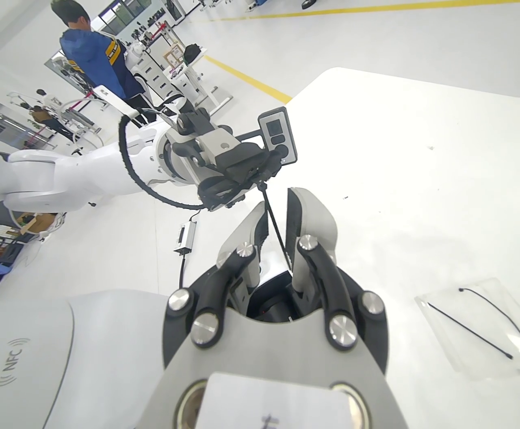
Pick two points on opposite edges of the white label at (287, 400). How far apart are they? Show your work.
True size ~ 3.7 cm
Opposite edges: (203, 400), (348, 400)
Apparent size = 348 - 203 = 145 px
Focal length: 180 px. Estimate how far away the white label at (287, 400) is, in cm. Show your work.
Depth = focal length * true size / apparent size = 180 * 3.7 / 145 = 4.6 cm
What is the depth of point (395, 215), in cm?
36.5
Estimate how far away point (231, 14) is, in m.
4.650
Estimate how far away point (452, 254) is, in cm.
30.0
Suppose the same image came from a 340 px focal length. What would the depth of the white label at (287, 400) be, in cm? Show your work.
Depth = focal length * true size / apparent size = 340 * 3.7 / 145 = 8.7 cm
